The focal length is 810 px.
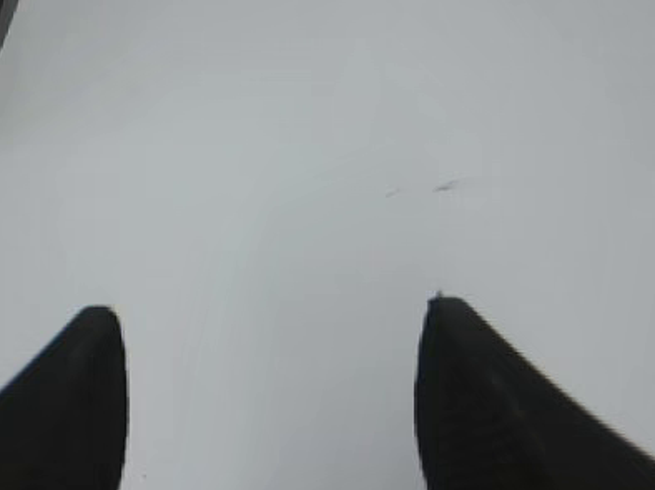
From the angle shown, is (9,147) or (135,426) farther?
(9,147)

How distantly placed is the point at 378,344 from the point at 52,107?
0.682 ft

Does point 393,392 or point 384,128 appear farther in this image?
point 384,128

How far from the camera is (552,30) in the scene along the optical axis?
45.6cm

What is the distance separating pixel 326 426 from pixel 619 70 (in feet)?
0.825

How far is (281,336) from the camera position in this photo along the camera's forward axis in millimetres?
354

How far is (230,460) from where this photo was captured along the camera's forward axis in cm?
32.6

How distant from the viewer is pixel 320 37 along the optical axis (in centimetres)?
44.6

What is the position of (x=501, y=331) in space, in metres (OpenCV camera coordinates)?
(0.075, 0.037, 0.360)

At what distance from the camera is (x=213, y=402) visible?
0.338m

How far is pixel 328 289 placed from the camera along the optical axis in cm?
36.7

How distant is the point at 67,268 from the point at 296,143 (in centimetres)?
12.7

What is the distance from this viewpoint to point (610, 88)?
1.427 ft

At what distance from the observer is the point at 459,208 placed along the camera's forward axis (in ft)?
1.286

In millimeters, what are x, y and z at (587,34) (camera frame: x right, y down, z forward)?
(143, -117, 455)

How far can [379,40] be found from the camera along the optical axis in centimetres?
44.7

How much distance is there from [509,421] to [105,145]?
1.134 feet

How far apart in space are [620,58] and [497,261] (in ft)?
0.496

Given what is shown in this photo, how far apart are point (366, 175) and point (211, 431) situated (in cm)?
14.4

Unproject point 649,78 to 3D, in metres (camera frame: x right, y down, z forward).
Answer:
(0.170, -0.088, 0.440)

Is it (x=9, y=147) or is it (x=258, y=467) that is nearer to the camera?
(x=258, y=467)
